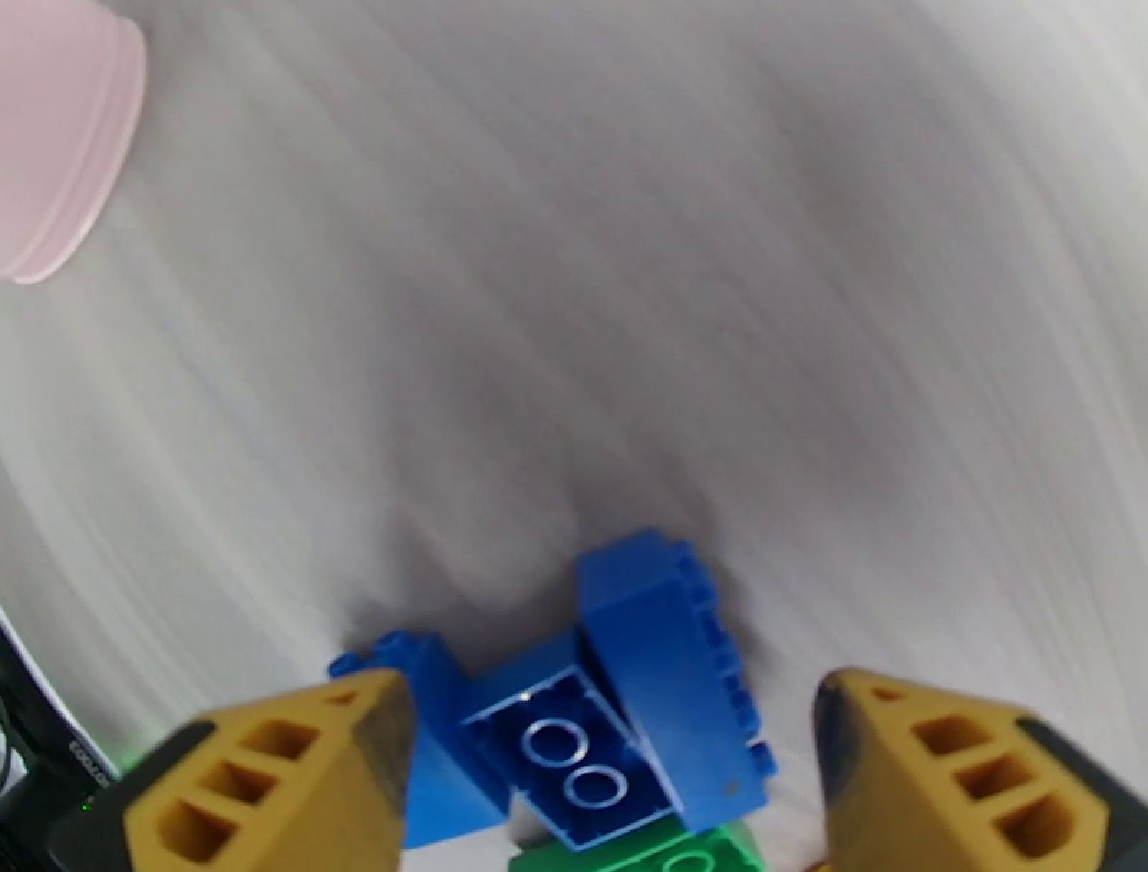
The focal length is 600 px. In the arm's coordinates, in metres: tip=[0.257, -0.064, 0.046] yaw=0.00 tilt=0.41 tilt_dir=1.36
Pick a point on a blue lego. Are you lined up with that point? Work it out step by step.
Blue lego: pixel (647, 597)
Where the gripper would land: (610, 678)
Error right in the image ≈ 0.006 m
Error up in the image ≈ 0.016 m
Image right, in the arm's axes = (cos(yaw), sin(yaw)) = (cos(0.00), sin(0.00)) = (1.000, 0.000)
Image up, in the arm's axes = (-sin(yaw), cos(yaw)) = (0.000, 1.000)
Move = error right · image right + error up · image up = 0.006 · (1.000, 0.000) + 0.016 · (0.000, 1.000) = (0.006, 0.016) m
New position = tip + move = (0.257, -0.064) + (0.006, 0.016) = (0.263, -0.048) m
Distance to move = √(0.006² + 0.016²) = 0.017 m
Lined up (within 0.02 m)? 0.017 < 0.02, so yes
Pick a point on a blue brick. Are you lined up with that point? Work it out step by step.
Blue brick: pixel (544, 719)
Where the gripper would land: (610, 678)
Error right in the image ≈ -0.013 m
Error up in the image ≈ -0.017 m
Image right, in the arm's axes = (cos(yaw), sin(yaw)) = (cos(0.00), sin(0.00)) = (1.000, 0.000)
Image up, in the arm's axes = (-sin(yaw), cos(yaw)) = (0.000, 1.000)
Move = error right · image right + error up · image up = -0.013 · (1.000, 0.000) + (-0.017) · (0.000, 1.000) = (-0.013, -0.017) m
New position = tip + move = (0.257, -0.064) + (-0.013, -0.017) = (0.244, -0.081) m
Distance to move = √((-0.013)² + (-0.017)²) = 0.021 m
Lined up (within 0.02 m)? 0.021 ≥ 0.02, so no
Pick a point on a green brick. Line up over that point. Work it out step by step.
Green brick: pixel (659, 846)
Where the gripper would land: (610, 678)
Error right in the image ≈ 0.013 m
Error up in the image ≈ -0.057 m
Image right, in the arm's axes = (cos(yaw), sin(yaw)) = (cos(0.00), sin(0.00)) = (1.000, 0.000)
Image up, in the arm's axes = (-sin(yaw), cos(yaw)) = (0.000, 1.000)
Move = error right · image right + error up · image up = 0.013 · (1.000, 0.000) + (-0.057) · (0.000, 1.000) = (0.013, -0.057) m
New position = tip + move = (0.257, -0.064) + (0.013, -0.057) = (0.270, -0.121) m
Distance to move = √(0.013² + (-0.057)²) = 0.058 m
Lined up before the move (within 0.02 m)? 0.058 ≥ 0.02, so no
